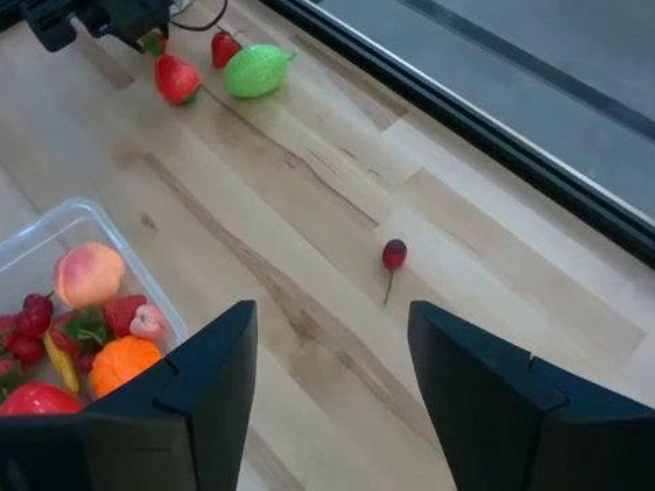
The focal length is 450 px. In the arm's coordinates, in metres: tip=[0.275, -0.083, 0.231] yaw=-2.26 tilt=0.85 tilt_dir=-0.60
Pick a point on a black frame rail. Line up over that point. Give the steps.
Black frame rail: at (483, 137)
Going straight down, the gripper lands at: (351, 424)
Gap right in the image ≈ 0.134 m
Gap up in the image ≈ 0.249 m
Image right, in the arm's axes = (cos(yaw), sin(yaw)) = (cos(-2.26), sin(-2.26)) = (-0.636, -0.772)
Image up, in the arm's axes = (-sin(yaw), cos(yaw)) = (0.772, -0.636)
Move = gap right * image right + gap up * image up = 0.134 * (-0.636, -0.772) + 0.249 * (0.772, -0.636) = (0.107, -0.262) m
New position = tip + move = (0.275, -0.083) + (0.107, -0.262) = (0.382, -0.345) m
Distance to move = sqrt(0.107^2 + (-0.262)^2) = 0.283 m
Already lined up (within 0.02 m)? 0.283 >= 0.02, so no
